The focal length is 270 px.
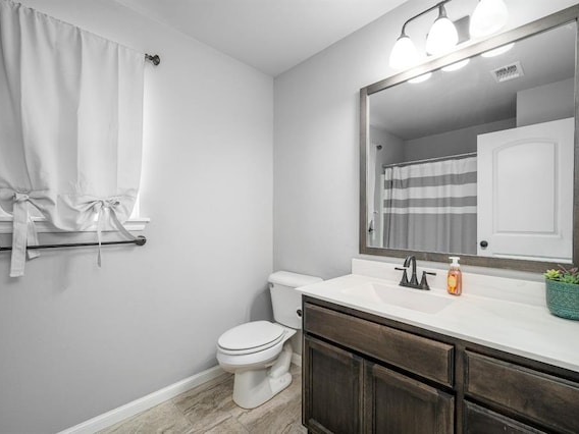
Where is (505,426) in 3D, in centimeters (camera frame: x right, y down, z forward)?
(66, 64, 81)

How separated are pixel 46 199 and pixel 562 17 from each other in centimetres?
251

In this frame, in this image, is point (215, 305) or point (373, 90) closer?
point (373, 90)

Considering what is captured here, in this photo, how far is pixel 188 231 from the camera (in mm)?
1969

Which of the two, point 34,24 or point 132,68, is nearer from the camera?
point 34,24

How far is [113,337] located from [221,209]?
3.51 feet

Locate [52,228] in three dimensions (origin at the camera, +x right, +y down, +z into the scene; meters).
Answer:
(-1.23, 0.06, 1.44)

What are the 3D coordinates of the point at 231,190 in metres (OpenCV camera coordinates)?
(-0.47, -0.22, 2.22)

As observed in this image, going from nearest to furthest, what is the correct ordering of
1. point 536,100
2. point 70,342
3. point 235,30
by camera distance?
point 536,100 < point 70,342 < point 235,30

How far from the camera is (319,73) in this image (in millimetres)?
2091

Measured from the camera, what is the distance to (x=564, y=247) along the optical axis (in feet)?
3.60

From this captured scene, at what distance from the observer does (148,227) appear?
1.78 metres

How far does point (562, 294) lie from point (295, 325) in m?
1.55

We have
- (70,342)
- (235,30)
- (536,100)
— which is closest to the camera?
(536,100)

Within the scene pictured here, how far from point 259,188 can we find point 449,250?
155cm

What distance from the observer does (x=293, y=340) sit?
7.36 feet

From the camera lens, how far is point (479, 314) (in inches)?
42.0

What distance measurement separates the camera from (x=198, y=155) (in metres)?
2.02

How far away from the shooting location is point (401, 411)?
41.7 inches

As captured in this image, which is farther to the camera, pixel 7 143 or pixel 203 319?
pixel 203 319

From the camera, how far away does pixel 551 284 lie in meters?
1.00

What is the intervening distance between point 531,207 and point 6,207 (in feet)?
8.01

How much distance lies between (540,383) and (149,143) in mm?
2172
